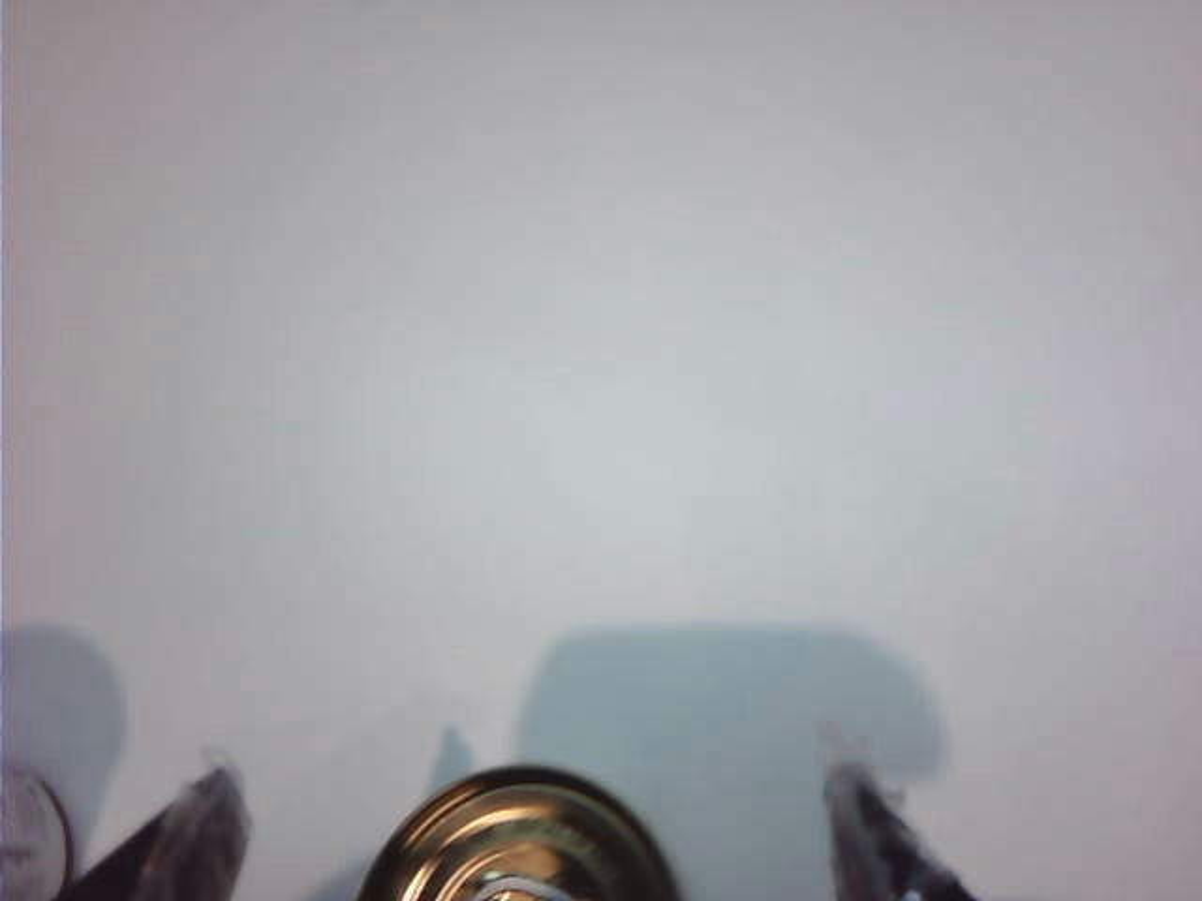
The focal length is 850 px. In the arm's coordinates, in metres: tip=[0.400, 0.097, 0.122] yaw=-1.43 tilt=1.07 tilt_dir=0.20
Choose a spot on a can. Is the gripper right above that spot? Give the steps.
Can: at (515, 834)
Going straight down, the gripper lands at: (593, 831)
Error right in the image ~ -0.013 m
Error up in the image ~ -0.001 m
Image right, in the arm's axes = (cos(yaw), sin(yaw)) = (cos(-1.43), sin(-1.43)) = (0.140, -0.990)
Image up, in the arm's axes = (-sin(yaw), cos(yaw)) = (0.990, 0.140)
Move = error right * image right + error up * image up = -0.013 * (0.140, -0.990) + (-0.001) * (0.990, 0.140) = (-0.003, 0.013) m
Target = tip + move = (0.400, 0.097) + (-0.003, 0.013) = (0.397, 0.110) m
Length of the move = sqrt((-0.003)**2 + 0.013**2) = 0.013 m
Lined up (within 0.02 m)? 0.013 < 0.02, so yes
